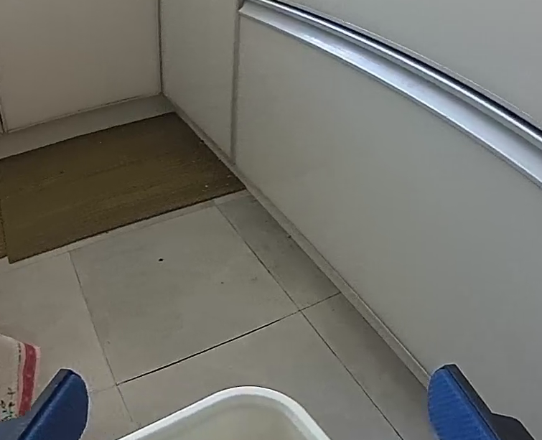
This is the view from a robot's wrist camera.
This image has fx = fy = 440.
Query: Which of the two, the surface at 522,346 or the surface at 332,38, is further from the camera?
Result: the surface at 332,38
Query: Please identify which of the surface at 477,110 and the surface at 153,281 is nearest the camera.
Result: the surface at 477,110
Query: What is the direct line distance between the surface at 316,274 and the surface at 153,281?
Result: ~267mm
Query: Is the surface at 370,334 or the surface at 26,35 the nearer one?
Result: the surface at 370,334
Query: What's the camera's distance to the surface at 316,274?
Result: ~727mm
